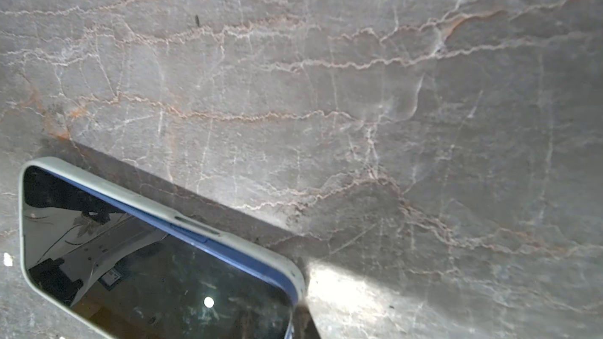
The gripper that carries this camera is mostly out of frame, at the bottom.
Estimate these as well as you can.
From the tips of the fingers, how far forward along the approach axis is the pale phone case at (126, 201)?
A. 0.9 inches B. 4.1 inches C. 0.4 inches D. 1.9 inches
D.
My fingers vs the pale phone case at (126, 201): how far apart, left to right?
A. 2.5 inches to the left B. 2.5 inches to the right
A.
